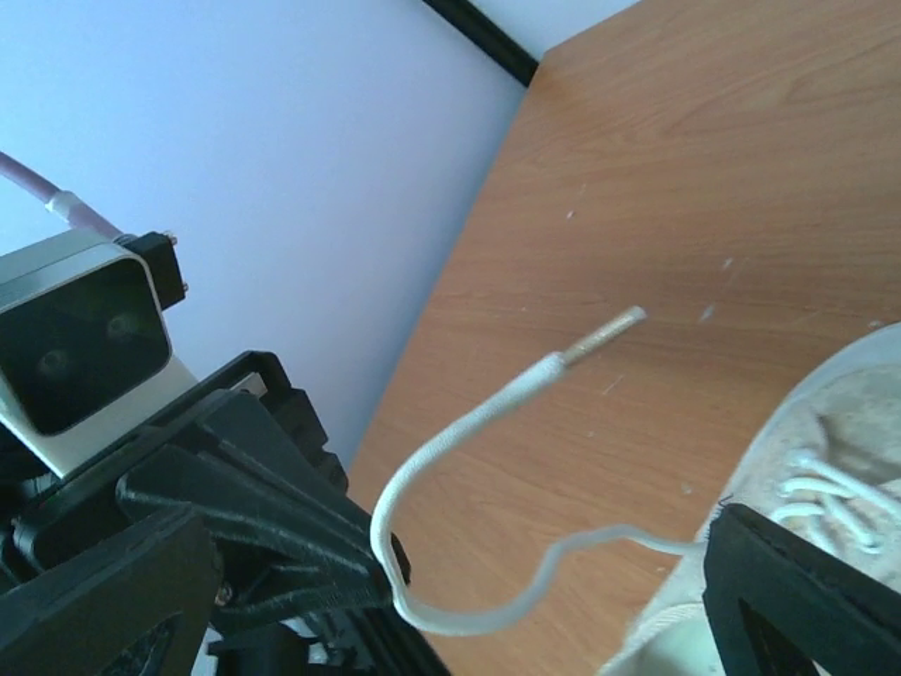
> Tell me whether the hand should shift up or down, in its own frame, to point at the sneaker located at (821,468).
It's down.
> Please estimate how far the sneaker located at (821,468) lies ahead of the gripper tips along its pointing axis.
Roughly 4.6 inches ahead of the tips.
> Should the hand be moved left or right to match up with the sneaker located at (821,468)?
I'm going with right.
